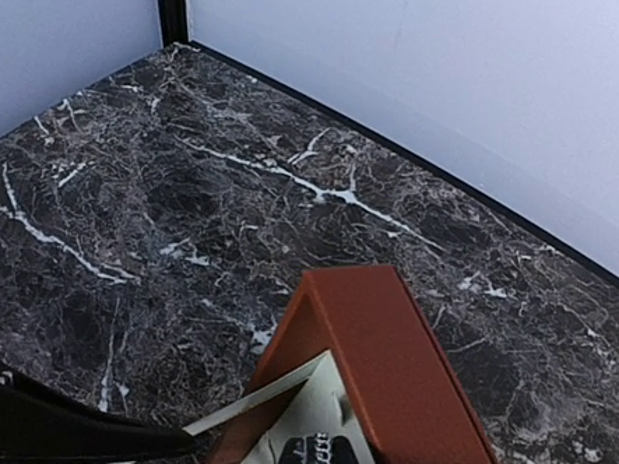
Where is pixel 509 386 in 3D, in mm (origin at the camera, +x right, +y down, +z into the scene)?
(150, 118, 329)

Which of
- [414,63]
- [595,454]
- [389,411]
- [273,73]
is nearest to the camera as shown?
[389,411]

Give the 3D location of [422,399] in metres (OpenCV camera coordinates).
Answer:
(0.025, 0.038, 0.101)

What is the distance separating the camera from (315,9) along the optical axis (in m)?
0.487

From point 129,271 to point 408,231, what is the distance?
0.244 meters

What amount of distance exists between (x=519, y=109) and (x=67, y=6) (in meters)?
0.534

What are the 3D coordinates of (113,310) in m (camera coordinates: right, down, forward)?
(-0.152, 0.062, 0.349)

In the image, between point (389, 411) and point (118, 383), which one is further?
point (118, 383)

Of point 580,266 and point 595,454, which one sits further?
point 580,266

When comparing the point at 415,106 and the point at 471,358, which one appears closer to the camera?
the point at 471,358

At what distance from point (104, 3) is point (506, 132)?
1.698 feet

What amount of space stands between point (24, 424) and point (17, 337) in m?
0.276

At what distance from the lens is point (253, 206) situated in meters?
0.429

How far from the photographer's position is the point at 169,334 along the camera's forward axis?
0.341 metres

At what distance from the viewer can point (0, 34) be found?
44.7cm

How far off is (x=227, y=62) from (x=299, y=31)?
0.451 feet

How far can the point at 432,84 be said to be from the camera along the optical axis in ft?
1.469

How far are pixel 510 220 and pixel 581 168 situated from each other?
8.8cm

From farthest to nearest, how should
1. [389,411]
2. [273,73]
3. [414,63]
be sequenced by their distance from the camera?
[273,73], [414,63], [389,411]

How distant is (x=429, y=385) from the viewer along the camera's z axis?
0.342ft

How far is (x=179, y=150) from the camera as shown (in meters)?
0.470

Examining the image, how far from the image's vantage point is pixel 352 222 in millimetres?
424

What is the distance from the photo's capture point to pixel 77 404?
14.0 centimetres
